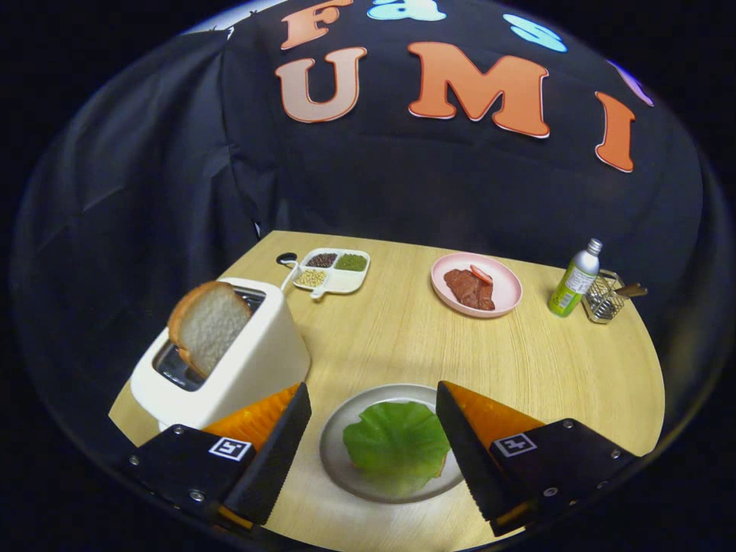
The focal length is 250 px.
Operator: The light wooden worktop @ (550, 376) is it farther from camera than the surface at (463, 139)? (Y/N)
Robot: N.
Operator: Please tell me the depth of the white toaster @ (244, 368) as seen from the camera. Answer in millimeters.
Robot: Approximately 181 mm.
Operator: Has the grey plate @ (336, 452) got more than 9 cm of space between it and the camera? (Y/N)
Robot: Y.
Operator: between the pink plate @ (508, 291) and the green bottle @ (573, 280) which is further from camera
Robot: It would be the pink plate.
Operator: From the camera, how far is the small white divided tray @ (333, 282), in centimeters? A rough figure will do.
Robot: I'd say 50 cm.
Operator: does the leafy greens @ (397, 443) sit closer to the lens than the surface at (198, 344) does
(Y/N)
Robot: N.
